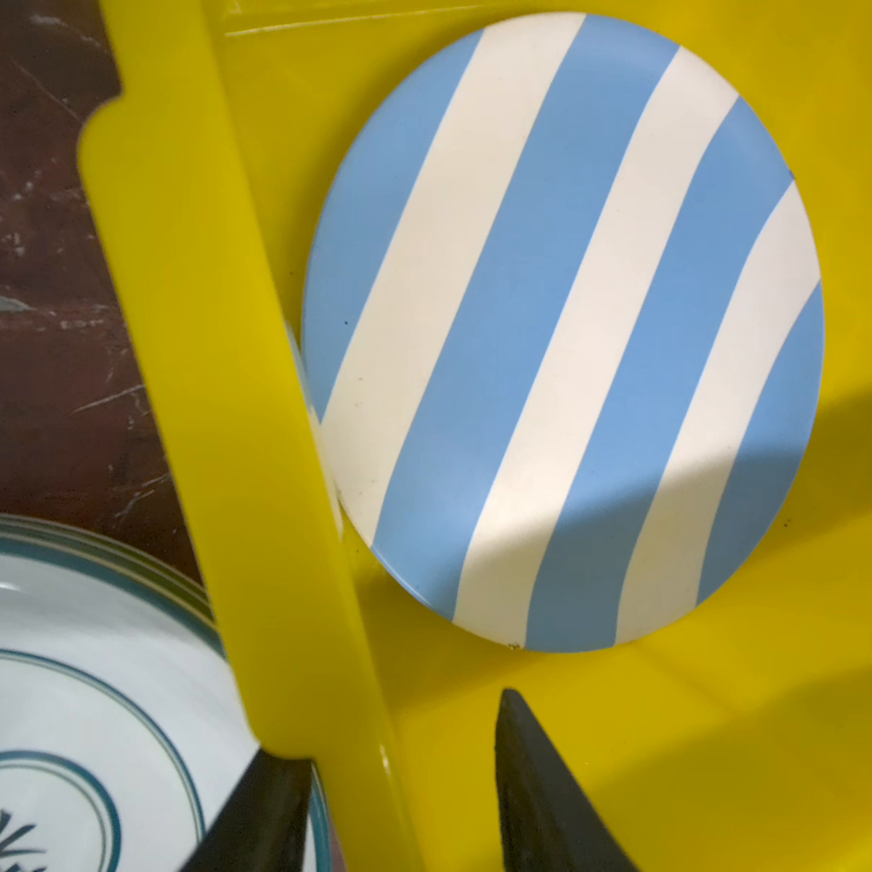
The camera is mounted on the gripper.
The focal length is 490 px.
Would the plate at 562,295 need to travel left to come in line with the gripper, which stays still? Yes or no?
Yes
Gripper needs clearance from the yellow plastic bin at 717,752. Right or left?
left
Compared with the yellow plastic bin at 717,752, is the plate at 562,295 down or up in the picture?
up
